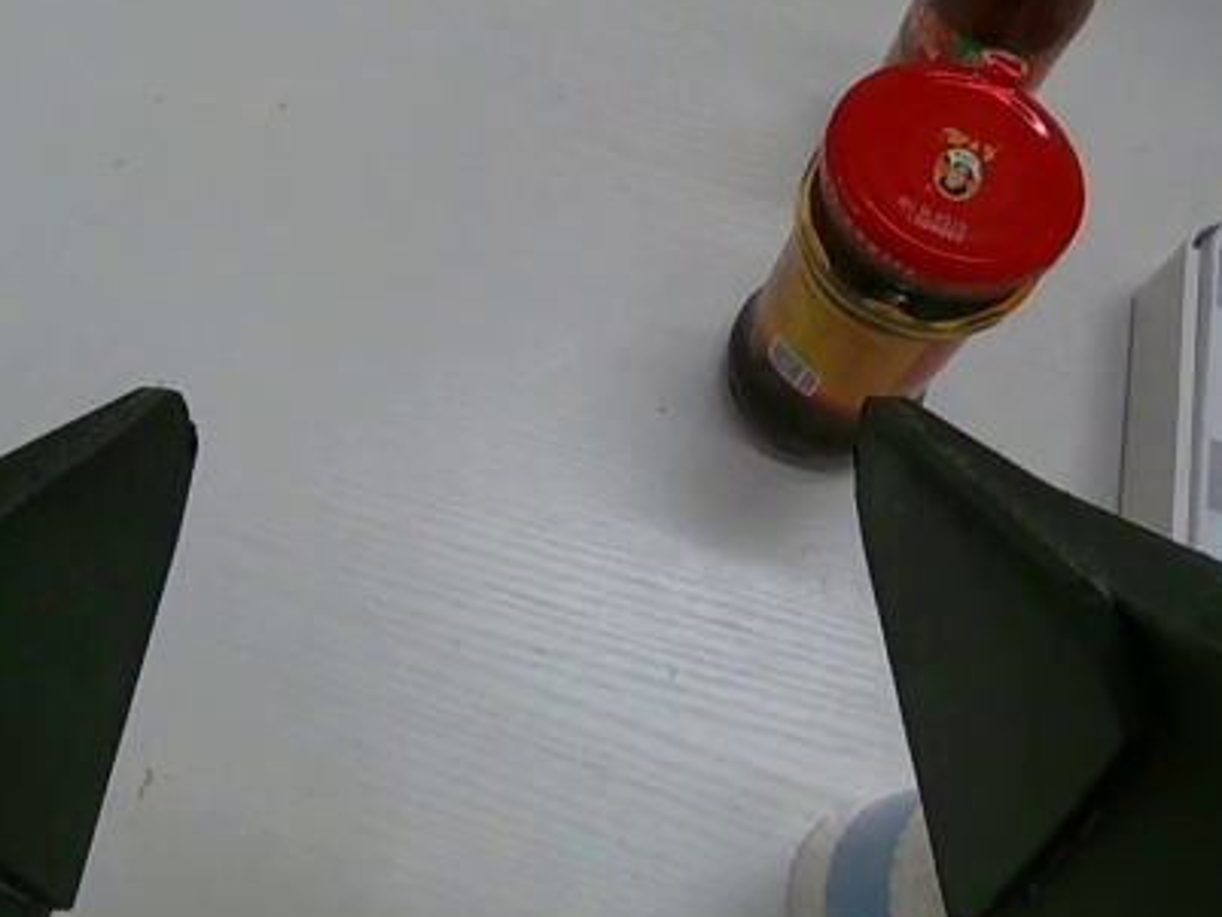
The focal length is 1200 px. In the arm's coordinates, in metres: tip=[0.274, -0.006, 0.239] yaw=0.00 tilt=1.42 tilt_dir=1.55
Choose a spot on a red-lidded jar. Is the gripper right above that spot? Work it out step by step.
Red-lidded jar: at (943, 181)
Where the gripper would land: (450, 740)
Error right in the image ≈ 0.109 m
Error up in the image ≈ 0.109 m
Image right, in the arm's axes = (cos(yaw), sin(yaw)) = (cos(0.00), sin(0.00)) = (1.000, 0.000)
Image up, in the arm's axes = (-sin(yaw), cos(yaw)) = (0.000, 1.000)
Move = error right × image right + error up × image up = 0.109 × (1.000, 0.000) + 0.109 × (0.000, 1.000) = (0.109, 0.109) m
Target = tip + move = (0.274, -0.006) + (0.109, 0.109) = (0.383, 0.103) m
Distance to move = √(0.109² + 0.109²) = 0.154 m
Lined up (within 0.02 m)? 0.154 ≥ 0.02, so no
